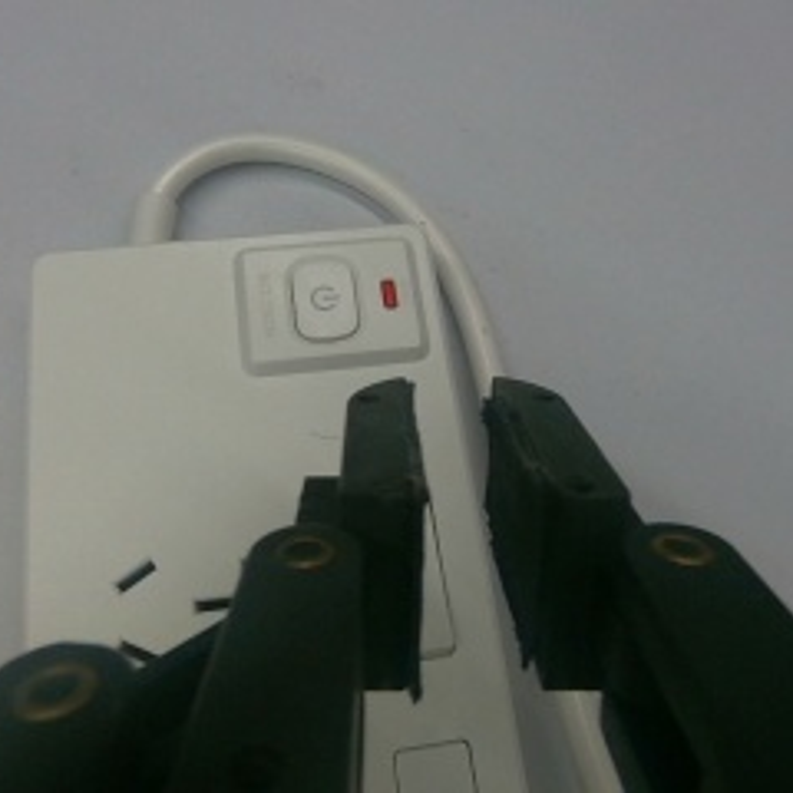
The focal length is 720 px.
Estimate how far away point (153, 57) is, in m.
0.198
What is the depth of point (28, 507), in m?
0.134
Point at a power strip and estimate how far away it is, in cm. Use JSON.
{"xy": [209, 341], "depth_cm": 14.7}
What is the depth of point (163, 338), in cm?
14.6
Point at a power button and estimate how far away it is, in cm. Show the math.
Location: (322, 272)
Opposite edges: (296, 301), (355, 294)
Size in the image = sqrt((355 - 296)^2 + (301 - 294)^2) = 59 px
Physical size: about 1.2 cm
Depth = focal length * physical size / size in the image = 720 * 1.2 / 59 = 14.6 cm
